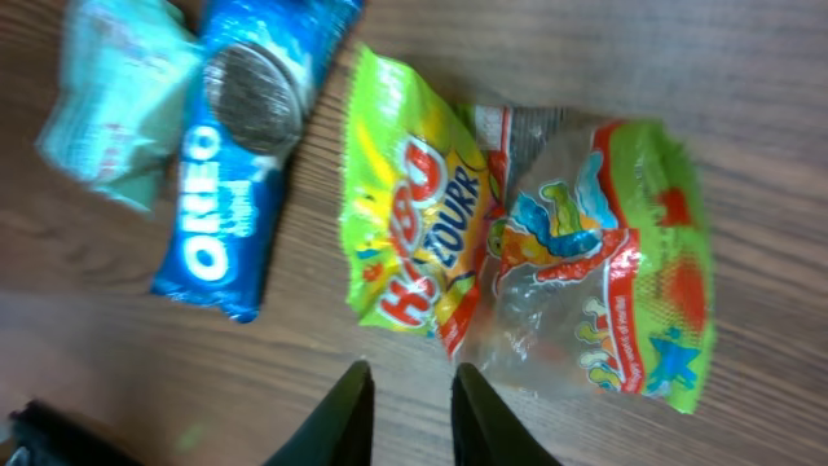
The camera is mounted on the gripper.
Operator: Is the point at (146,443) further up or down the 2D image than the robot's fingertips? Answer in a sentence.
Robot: The point at (146,443) is further down in the 2D image.
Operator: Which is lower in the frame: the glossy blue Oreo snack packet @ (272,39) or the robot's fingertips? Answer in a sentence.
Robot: In the frame, the robot's fingertips appear lower than the glossy blue Oreo snack packet @ (272,39).
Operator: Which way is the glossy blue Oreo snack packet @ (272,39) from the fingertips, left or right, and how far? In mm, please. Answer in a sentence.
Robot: The lateral move that lines the hand up with the glossy blue Oreo snack packet @ (272,39) is 58 millimetres left.
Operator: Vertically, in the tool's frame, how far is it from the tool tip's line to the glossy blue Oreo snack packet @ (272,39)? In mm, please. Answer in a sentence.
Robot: The up/down move of the end effector in its own frame that lines it up with the glossy blue Oreo snack packet @ (272,39) is 72 millimetres up.
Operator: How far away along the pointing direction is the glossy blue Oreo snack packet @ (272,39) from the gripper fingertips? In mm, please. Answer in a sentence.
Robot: Only counting the approach direction, the glossy blue Oreo snack packet @ (272,39) is forward of the fingertip plane by 117 millimetres.
